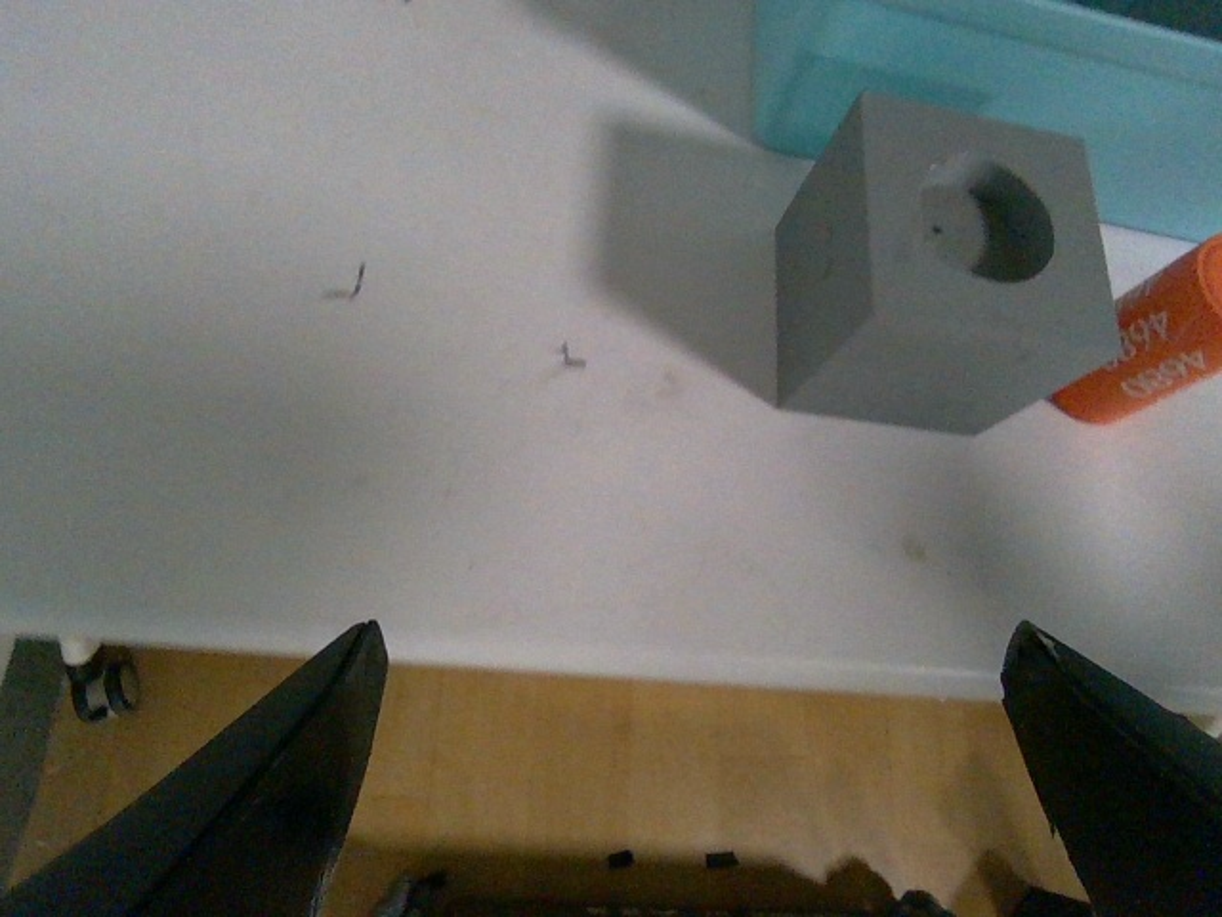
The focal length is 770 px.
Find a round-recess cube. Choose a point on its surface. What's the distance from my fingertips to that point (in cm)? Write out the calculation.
Where the fingertips would meet: pixel (677, 630), depth ≈ 10.2 cm
Round-recess cube: pixel (946, 264), depth ≈ 24.9 cm
Forward = object depth - fingertip depth = 24.9 - 10.2 = 14.7 cm
Right of the fingertips ≈ 10.1 cm
Down from the fingertips ≈ -8.9 cm
Straight-line distance = sqrt(forward^2 + right^2 + down^2) = sqrt(14.7^2 + 10.1^2 + (-8.9)^2) = 19.9 cm
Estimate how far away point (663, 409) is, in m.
0.303
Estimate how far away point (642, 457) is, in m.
0.294
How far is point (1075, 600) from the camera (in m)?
0.309
